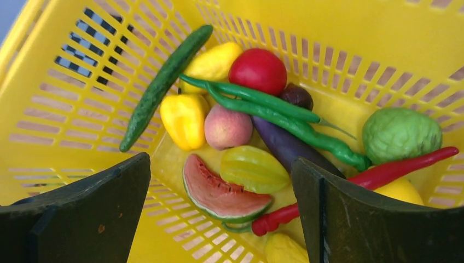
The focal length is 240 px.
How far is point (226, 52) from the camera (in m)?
0.354
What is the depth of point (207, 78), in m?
0.362
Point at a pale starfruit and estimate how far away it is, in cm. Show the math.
Position in the image: (254, 169)
Edges: (222, 156), (288, 184)
Apparent span = sqrt((288 - 222)^2 + (184 - 156)^2) = 72 px
True span ≈ 9.7 cm
Depth = focal length * true span / apparent span = 240 * 9.7 / 72 = 32.3 cm
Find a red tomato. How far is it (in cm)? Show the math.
Position in the image: (258, 70)
Edges: (233, 62), (286, 77)
Apparent span = sqrt((286 - 233)^2 + (77 - 62)^2) = 55 px
True span ≈ 7.6 cm
Depth = focal length * true span / apparent span = 240 * 7.6 / 55 = 33.2 cm
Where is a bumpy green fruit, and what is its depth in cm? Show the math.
Position in the image: (401, 134)
Edges: (396, 107), (406, 157)
Apparent span = sqrt((406 - 396)^2 + (157 - 107)^2) = 51 px
True span ≈ 5.6 cm
Depth = focal length * true span / apparent span = 240 * 5.6 / 51 = 26.4 cm
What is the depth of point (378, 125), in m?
0.260
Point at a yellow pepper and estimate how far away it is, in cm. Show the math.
Position in the image: (183, 119)
Edges: (184, 93), (186, 150)
Apparent span = sqrt((186 - 184)^2 + (150 - 93)^2) = 57 px
True span ≈ 8.6 cm
Depth = focal length * true span / apparent span = 240 * 8.6 / 57 = 36.2 cm
